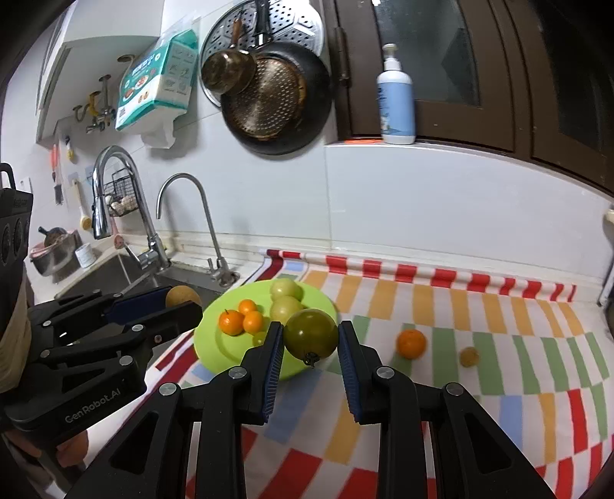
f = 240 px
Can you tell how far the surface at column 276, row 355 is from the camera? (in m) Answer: 0.093 meters
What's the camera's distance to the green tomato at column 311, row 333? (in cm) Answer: 10.9 centimeters
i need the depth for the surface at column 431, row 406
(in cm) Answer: 6.2 centimeters
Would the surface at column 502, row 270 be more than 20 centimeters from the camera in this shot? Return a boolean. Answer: true
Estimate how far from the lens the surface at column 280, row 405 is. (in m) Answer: 0.238 meters
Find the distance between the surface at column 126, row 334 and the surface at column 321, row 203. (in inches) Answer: 15.6 inches
